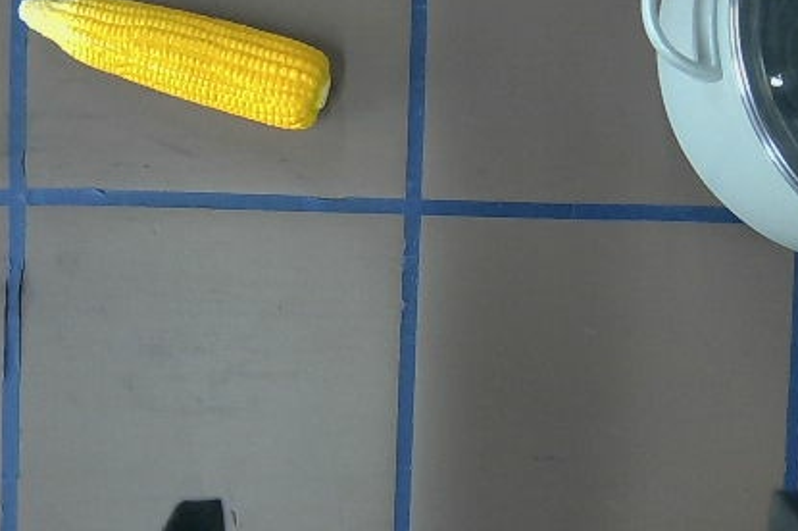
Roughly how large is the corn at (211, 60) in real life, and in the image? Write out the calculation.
Real size ~ 18.5 cm
Edge pixels: (19, 5), (328, 95)
Size in the image = sqrt((328 - 19)**2 + (95 - 5)**2) = 322 px
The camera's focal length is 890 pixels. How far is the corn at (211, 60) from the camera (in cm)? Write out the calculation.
Depth = focal length * real size / size in the image = 890 * 18.5 / 322 = 51.1 cm
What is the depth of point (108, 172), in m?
0.537
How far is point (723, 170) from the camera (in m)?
0.464
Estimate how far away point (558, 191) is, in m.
0.540
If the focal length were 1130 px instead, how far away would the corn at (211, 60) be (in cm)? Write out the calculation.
Depth = focal length * real size / size in the image = 1130 * 18.5 / 322 = 64.9 cm
